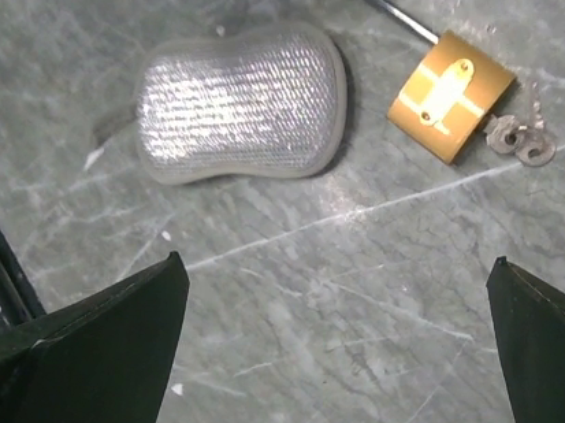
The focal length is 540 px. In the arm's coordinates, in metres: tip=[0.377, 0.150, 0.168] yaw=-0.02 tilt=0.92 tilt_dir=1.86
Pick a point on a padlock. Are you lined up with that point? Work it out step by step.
Padlock: at (456, 86)
Going straight down, the gripper lands at: (455, 237)
Error right in the picture ≈ 0.004 m
Error up in the picture ≈ 0.079 m
Picture right, in the arm's axes = (cos(yaw), sin(yaw)) = (cos(-0.02), sin(-0.02)) = (1.000, -0.020)
Picture up, in the arm's axes = (-sin(yaw), cos(yaw)) = (0.020, 1.000)
Move = error right × picture right + error up × picture up = 0.004 × (1.000, -0.020) + 0.079 × (0.020, 1.000) = (0.006, 0.079) m
Target = tip + move = (0.377, 0.150) + (0.006, 0.079) = (0.383, 0.229) m
Length of the move = √(0.006² + 0.079²) = 0.079 m
Lined up (within 0.02 m)? 0.079 ≥ 0.02, so no
